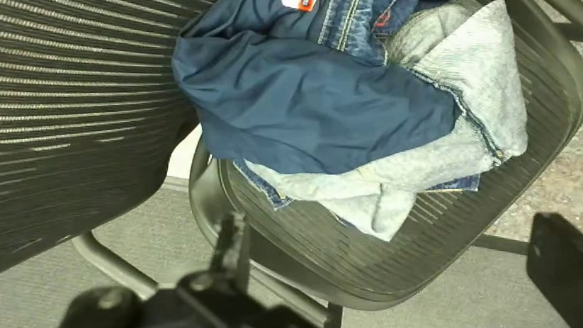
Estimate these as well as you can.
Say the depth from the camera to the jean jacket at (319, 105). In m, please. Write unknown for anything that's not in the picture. 0.485 metres
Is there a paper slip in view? no
